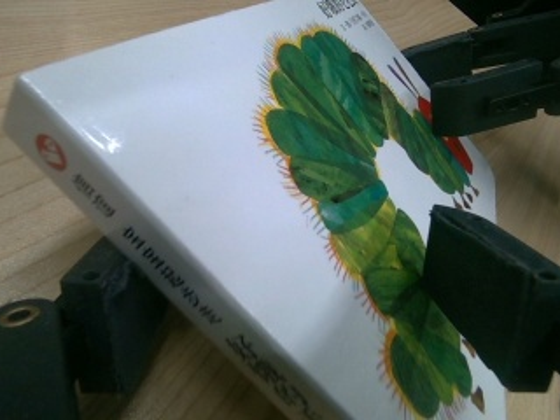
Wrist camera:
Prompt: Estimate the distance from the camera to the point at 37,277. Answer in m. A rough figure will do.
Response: 0.09

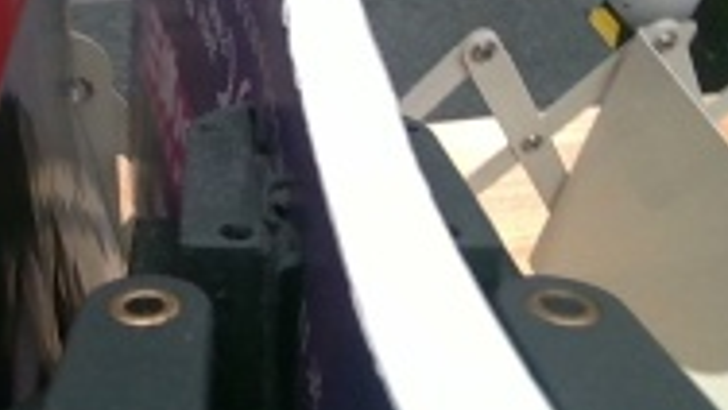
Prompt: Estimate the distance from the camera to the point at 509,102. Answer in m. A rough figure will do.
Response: 0.32

